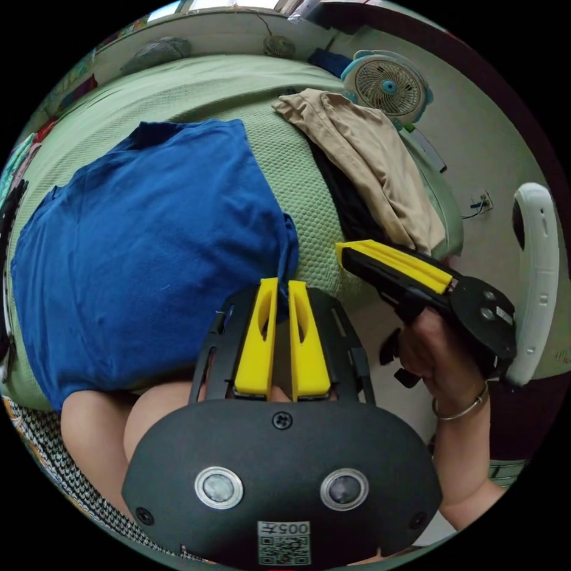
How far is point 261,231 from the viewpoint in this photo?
170 mm

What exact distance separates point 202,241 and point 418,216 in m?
0.284

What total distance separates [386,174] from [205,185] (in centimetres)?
22.9

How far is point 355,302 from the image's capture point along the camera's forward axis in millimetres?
239

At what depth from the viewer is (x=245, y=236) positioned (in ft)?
0.536

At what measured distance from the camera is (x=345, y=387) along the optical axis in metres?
0.062

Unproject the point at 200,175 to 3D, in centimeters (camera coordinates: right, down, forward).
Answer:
(-10.4, -13.5, 17.0)

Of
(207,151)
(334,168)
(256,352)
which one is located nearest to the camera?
(256,352)

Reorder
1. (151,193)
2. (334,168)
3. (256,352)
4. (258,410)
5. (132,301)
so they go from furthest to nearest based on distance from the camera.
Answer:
(334,168) > (151,193) > (132,301) > (256,352) > (258,410)

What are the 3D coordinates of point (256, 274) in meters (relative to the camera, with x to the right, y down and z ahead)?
(-0.029, -0.011, 0.167)

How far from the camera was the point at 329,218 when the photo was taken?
21.2 cm

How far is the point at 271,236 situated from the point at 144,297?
14.1 cm

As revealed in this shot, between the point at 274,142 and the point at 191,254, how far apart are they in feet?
0.719

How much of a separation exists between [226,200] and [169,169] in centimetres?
10.4

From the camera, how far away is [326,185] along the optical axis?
0.728ft

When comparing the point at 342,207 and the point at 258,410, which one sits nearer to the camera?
the point at 258,410

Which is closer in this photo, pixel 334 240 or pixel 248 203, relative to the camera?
pixel 248 203

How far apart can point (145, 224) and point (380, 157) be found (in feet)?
1.042

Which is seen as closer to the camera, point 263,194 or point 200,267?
point 200,267

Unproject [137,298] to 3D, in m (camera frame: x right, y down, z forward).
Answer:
(-0.142, 0.011, 0.127)

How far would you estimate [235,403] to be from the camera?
4.9cm

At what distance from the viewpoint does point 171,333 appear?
0.447 feet

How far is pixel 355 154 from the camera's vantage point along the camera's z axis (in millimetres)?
187
